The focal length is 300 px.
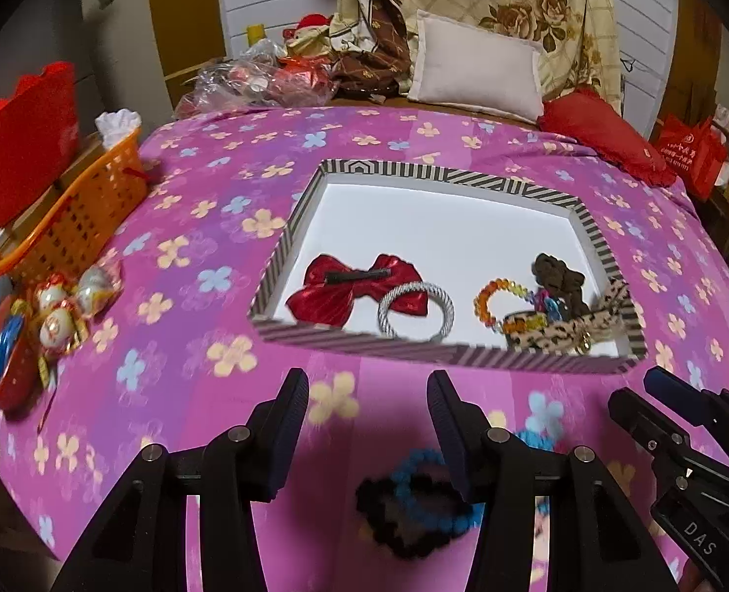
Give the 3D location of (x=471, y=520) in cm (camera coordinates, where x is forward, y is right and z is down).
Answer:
(14.2, 6.7, 13.9)

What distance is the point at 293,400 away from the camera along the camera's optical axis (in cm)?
9.5

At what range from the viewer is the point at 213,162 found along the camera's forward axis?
1.458 feet

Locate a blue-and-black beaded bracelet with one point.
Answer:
(420, 496)

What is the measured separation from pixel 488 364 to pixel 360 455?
11.5 cm

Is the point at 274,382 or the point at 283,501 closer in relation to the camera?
the point at 283,501

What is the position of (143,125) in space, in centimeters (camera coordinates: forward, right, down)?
(109.4, -115.7, -91.3)

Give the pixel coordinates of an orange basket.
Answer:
[75,220]

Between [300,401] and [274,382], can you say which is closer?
[300,401]

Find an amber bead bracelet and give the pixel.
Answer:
(498, 299)

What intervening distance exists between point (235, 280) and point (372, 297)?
136 mm

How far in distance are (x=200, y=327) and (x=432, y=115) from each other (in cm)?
59.3

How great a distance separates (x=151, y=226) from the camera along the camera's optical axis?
34.6 centimetres

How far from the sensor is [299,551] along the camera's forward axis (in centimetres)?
14.0

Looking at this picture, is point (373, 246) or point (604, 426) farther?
point (373, 246)

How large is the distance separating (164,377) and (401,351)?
0.202 meters

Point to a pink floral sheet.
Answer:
(183, 289)

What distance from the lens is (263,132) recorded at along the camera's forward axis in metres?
0.515

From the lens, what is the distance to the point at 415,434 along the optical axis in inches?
7.50

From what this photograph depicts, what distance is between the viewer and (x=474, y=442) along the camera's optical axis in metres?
0.074

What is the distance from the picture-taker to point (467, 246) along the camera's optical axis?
0.978 ft

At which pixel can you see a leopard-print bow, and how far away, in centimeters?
(567, 328), 21.1 centimeters

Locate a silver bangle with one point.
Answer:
(417, 311)
